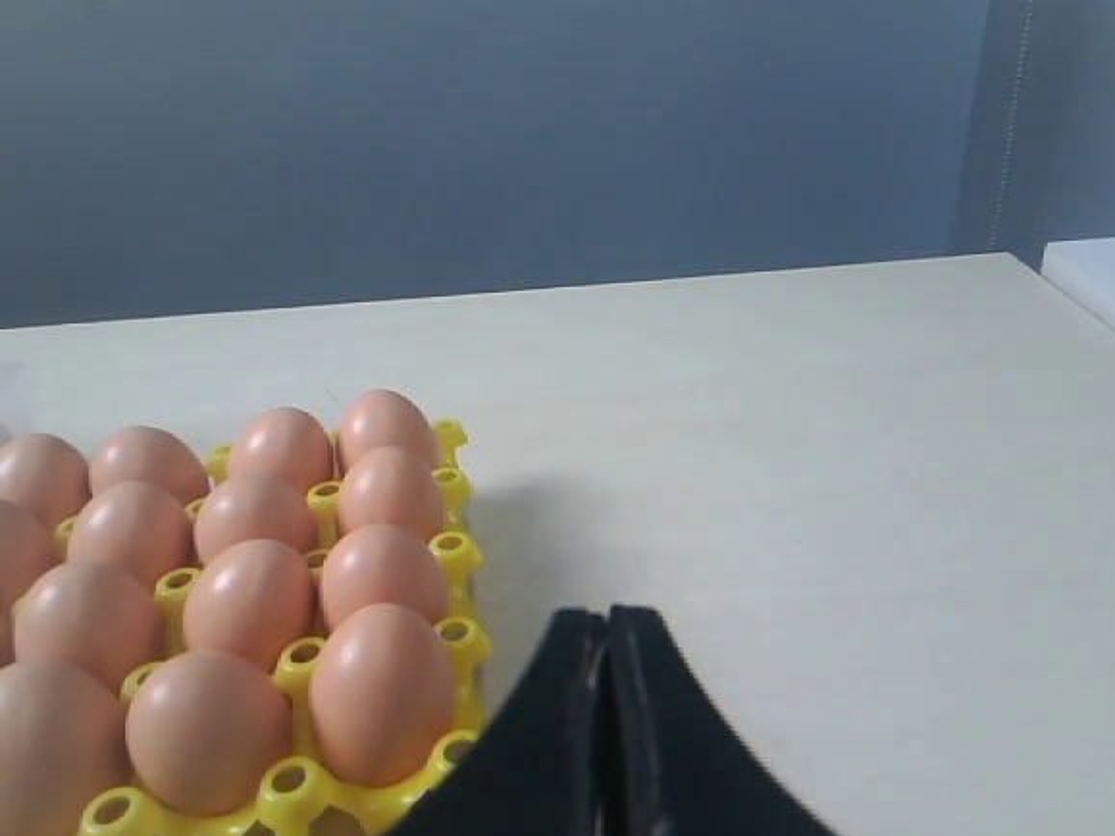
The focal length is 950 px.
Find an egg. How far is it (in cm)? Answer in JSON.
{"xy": [207, 727], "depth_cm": 26.9}
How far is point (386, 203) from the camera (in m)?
0.938
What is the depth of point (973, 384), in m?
0.543
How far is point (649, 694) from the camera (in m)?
0.093
